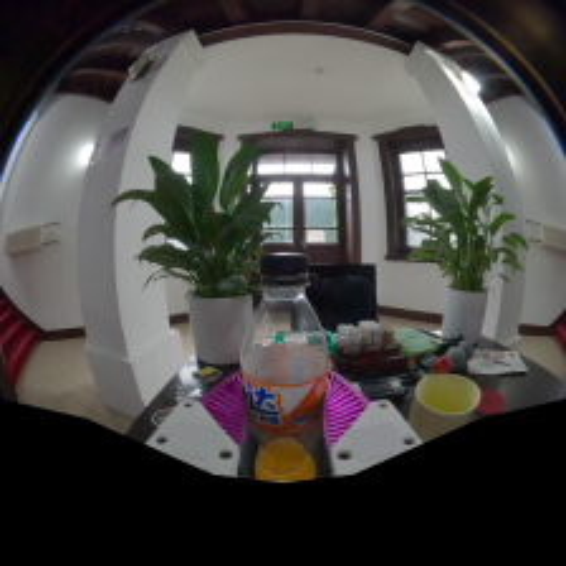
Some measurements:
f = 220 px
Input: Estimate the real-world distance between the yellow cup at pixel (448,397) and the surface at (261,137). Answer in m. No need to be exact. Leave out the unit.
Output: 3.9
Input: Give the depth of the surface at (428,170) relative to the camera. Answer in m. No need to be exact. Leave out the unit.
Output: 2.6
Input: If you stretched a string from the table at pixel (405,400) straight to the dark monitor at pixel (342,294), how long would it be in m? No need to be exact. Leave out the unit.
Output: 0.7
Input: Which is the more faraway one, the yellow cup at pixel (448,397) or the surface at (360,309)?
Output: surface at (360,309)
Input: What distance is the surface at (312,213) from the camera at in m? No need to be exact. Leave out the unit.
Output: 3.6
